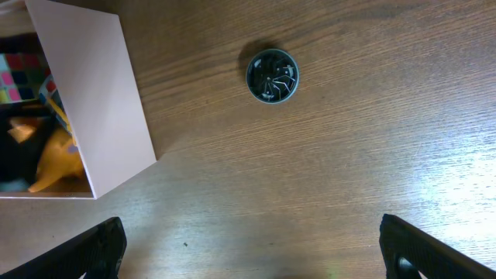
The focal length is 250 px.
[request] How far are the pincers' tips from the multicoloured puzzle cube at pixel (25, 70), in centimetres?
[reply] 36.5 cm
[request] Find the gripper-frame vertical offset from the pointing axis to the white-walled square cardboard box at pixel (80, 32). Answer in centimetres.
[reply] 6.5 cm up
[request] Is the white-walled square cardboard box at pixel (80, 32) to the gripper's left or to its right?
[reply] left
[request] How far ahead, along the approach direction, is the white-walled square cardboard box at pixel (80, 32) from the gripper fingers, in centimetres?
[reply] 19.3 cm
